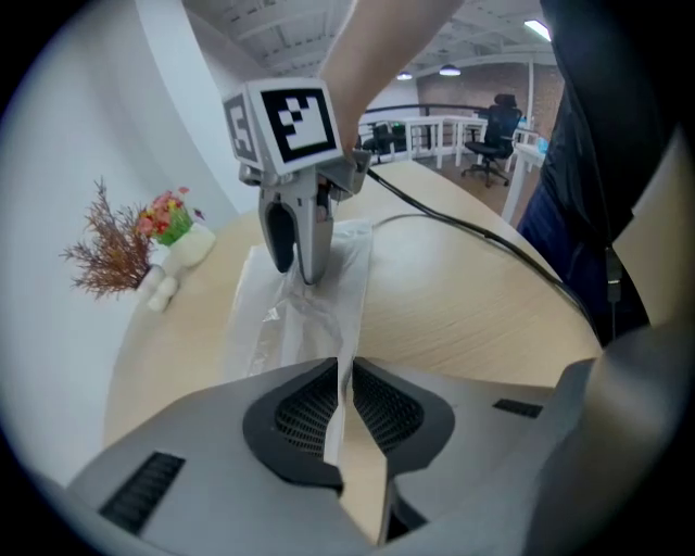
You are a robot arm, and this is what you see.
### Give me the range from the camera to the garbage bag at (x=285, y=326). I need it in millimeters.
Looks like 168 mm.

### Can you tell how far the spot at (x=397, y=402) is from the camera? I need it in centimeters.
The spot at (x=397, y=402) sits about 6.3 cm away.

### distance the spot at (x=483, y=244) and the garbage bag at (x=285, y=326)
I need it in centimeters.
It's about 25.5 cm.

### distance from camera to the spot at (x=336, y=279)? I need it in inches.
It's roughly 7.5 in from the lens.

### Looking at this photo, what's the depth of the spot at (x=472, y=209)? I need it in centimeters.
Estimated at 21.2 cm.

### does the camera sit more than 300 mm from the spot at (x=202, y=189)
Yes.

